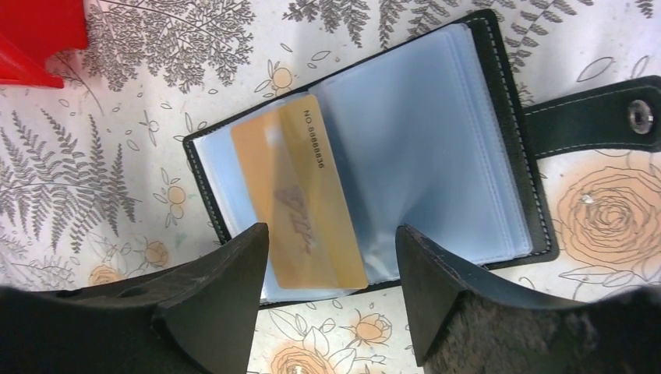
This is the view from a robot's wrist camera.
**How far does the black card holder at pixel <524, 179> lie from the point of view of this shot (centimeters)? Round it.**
approximately 13 centimeters

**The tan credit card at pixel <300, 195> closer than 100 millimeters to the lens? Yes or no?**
no

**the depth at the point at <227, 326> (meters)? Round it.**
approximately 0.09 meters

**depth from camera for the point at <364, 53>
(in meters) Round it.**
approximately 0.15 meters

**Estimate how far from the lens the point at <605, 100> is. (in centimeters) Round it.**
approximately 12 centimeters

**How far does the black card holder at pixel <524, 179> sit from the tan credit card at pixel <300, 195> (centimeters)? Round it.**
approximately 9 centimeters

